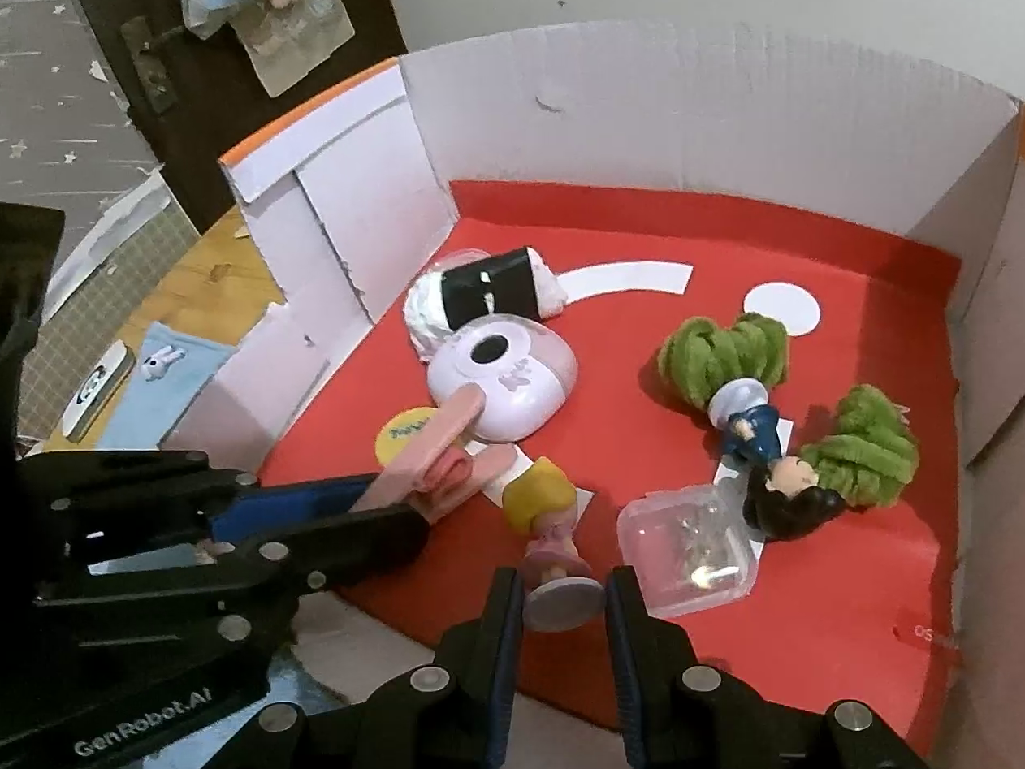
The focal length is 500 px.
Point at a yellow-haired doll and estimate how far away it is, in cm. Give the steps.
Position in the image: (539, 503)
Opposite edges: (536, 461), (568, 629)
Size in pixels = sqrt((568 - 536)^2 + (629 - 461)^2) = 171 px
Physical size: about 4.6 cm
Distance from the camera = focal length * physical size / size in pixels = 500 * 4.6 / 171 = 13.5 cm
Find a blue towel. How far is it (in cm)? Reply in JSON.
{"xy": [151, 408], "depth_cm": 25.0}
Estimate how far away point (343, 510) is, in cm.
14.2
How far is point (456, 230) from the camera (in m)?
0.258
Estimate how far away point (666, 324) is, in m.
0.193
